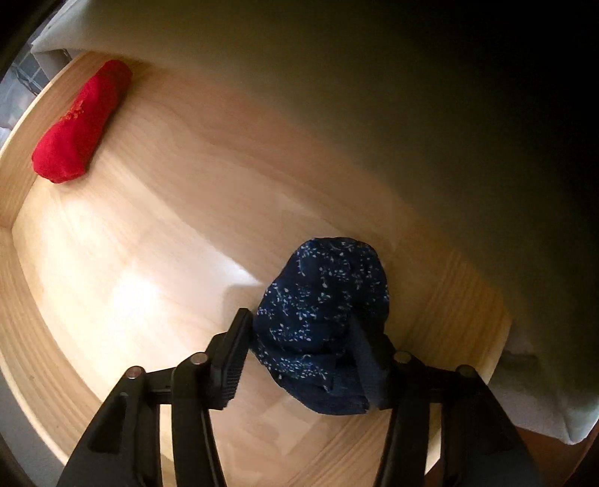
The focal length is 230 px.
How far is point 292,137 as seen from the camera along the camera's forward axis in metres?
0.169

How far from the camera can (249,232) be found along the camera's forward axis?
0.499 ft

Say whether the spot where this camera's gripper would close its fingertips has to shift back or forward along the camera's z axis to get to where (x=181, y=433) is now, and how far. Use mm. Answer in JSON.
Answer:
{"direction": "back", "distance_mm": 90}

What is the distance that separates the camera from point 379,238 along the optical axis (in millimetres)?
163

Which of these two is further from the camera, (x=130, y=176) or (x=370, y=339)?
(x=130, y=176)

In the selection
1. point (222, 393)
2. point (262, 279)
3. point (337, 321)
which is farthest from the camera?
point (262, 279)

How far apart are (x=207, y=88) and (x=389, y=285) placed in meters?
0.238

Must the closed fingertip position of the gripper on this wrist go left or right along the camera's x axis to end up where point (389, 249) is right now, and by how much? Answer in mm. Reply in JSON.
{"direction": "right", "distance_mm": 67}

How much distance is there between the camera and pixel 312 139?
170mm

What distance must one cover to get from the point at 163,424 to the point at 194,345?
0.256ft

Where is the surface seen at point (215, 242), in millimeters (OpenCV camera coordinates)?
(-55, -8, 147)

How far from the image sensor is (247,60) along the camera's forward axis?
0.184 meters

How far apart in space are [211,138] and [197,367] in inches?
6.50

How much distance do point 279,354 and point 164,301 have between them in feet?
0.282

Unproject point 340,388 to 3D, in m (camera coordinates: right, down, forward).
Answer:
(0.022, 0.069, 0.103)

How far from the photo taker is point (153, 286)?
135mm

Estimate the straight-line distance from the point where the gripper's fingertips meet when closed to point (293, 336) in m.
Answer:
0.020

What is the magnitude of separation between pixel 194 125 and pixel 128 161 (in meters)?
0.066

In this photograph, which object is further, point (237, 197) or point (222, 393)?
point (237, 197)

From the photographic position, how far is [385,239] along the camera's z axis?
0.164 meters

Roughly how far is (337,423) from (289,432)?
0.036 metres

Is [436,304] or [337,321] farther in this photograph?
[436,304]

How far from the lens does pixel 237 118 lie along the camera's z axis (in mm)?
166

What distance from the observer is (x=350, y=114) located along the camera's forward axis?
0.597 feet

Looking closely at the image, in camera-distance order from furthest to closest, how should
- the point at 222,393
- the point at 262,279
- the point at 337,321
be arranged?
1. the point at 262,279
2. the point at 337,321
3. the point at 222,393

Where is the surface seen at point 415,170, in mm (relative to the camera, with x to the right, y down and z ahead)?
(106, -75, 178)

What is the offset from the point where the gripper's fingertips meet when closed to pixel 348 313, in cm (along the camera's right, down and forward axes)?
(2.4, -0.7, -1.9)
